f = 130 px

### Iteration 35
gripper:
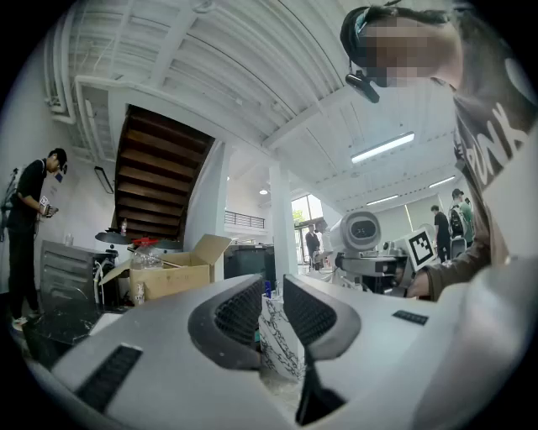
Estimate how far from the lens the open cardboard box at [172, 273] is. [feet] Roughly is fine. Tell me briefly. Depth: 2 ft.
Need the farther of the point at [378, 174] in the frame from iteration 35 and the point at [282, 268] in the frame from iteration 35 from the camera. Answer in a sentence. The point at [378, 174] in the frame from iteration 35 is further.
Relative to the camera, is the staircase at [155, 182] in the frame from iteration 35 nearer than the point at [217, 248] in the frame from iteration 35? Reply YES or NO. NO.

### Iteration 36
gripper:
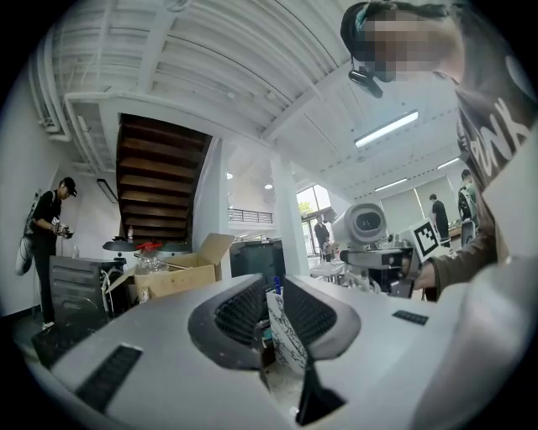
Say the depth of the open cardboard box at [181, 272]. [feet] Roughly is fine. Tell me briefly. Around 2 ft.
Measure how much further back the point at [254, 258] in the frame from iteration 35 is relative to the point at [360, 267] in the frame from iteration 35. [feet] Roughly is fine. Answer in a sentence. The point at [254, 258] in the frame from iteration 35 is farther by 4 ft.
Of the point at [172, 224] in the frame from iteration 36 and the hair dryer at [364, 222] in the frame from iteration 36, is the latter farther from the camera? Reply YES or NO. NO.
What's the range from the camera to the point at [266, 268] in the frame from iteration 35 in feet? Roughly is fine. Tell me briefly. 6 ft from the camera.
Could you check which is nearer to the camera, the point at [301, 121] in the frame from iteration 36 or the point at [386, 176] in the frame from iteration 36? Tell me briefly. the point at [301, 121] in the frame from iteration 36
